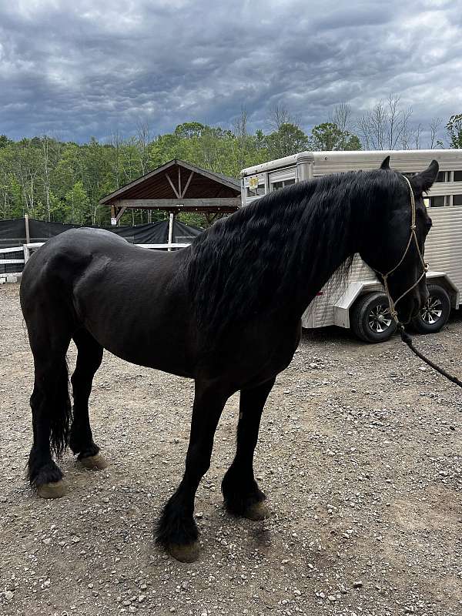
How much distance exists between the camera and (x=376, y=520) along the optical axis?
2.51 m

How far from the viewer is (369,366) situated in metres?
5.26

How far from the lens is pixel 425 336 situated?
21.2 feet

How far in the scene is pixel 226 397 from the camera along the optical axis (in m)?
2.09

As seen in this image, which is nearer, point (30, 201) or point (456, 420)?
point (456, 420)

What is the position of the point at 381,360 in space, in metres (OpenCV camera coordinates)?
(1.95, 0.68, 5.46)

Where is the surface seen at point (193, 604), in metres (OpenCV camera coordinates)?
(-0.17, 1.36, 1.93)

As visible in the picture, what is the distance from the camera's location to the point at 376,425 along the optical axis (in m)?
3.75

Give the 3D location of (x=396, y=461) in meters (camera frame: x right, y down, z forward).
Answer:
(1.24, 1.15, 3.17)

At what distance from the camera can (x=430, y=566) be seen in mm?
2146

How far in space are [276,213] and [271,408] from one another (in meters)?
2.60

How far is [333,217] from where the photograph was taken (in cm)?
183

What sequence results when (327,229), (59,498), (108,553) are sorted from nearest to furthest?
(327,229), (108,553), (59,498)

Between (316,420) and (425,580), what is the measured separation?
1.84 metres

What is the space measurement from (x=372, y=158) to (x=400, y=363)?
2.92 meters

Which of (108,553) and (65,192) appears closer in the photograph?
(108,553)

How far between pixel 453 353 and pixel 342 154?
3066 mm

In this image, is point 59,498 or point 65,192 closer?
point 59,498

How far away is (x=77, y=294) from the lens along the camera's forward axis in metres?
2.54

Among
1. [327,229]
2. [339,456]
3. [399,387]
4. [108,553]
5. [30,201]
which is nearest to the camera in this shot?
[327,229]

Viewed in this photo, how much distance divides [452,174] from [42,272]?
6.31 meters

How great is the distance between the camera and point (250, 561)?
2189 mm

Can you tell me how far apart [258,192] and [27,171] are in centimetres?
4531
